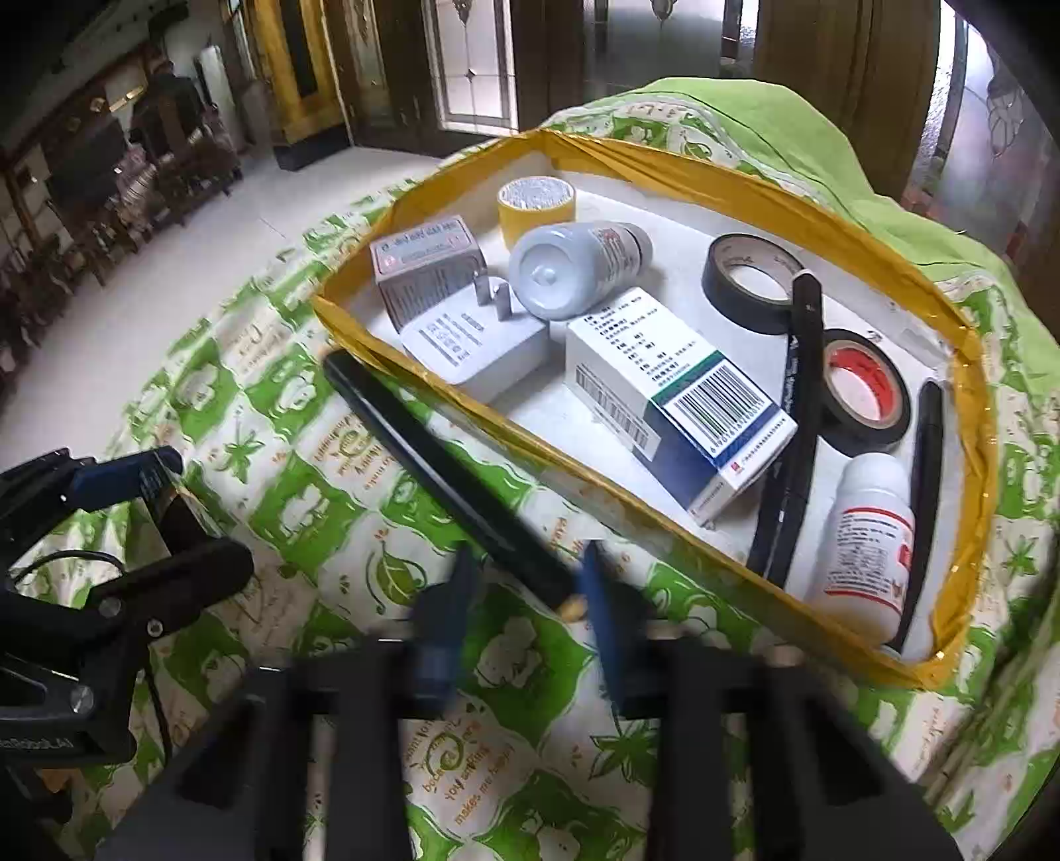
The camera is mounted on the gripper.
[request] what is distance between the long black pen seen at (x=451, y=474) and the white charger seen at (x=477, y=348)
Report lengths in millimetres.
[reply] 45
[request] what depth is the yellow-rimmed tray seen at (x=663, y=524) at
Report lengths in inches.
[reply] 4
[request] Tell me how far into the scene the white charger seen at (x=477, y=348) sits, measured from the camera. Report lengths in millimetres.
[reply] 139
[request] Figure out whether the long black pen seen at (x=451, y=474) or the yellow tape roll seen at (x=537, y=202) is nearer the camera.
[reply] long black pen
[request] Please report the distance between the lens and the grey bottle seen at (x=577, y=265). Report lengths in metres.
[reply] 0.12
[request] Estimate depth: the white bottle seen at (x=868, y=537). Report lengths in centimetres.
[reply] 9
